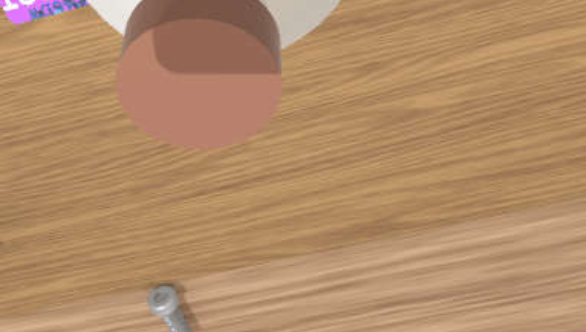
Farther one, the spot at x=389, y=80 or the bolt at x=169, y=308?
the bolt at x=169, y=308
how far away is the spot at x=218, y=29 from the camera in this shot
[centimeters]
15.1 centimeters
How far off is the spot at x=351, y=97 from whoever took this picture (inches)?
15.3 inches
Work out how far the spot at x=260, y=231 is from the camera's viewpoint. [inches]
17.6 inches
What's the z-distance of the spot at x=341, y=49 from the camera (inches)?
14.6 inches
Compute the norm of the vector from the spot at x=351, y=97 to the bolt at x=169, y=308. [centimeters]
15.5 centimeters
